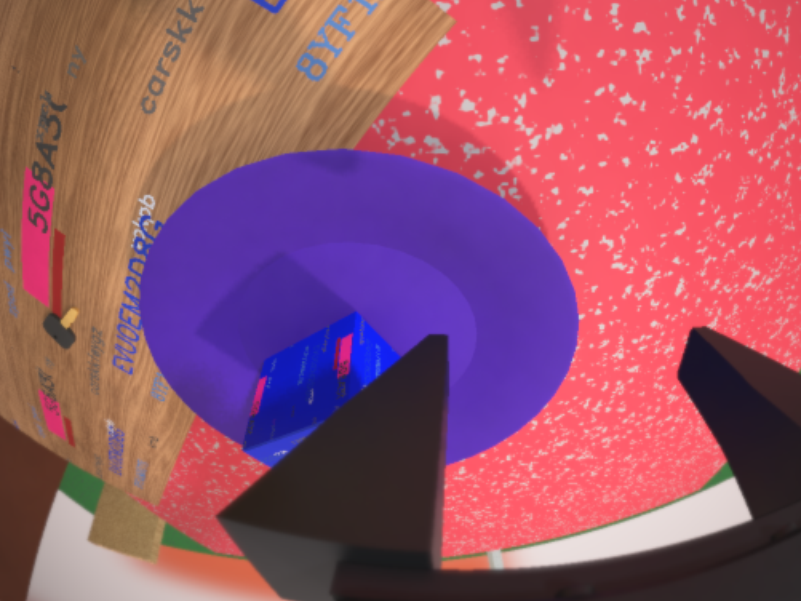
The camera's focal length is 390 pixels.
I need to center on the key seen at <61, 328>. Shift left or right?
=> The answer is left.
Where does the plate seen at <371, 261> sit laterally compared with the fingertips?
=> Should be 6.9 cm to the left.
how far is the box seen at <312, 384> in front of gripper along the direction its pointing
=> About 3.9 cm, forward only.
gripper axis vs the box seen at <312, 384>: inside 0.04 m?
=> no
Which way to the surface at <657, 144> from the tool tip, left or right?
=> Right, judging by the image.
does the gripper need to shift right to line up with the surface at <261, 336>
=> no
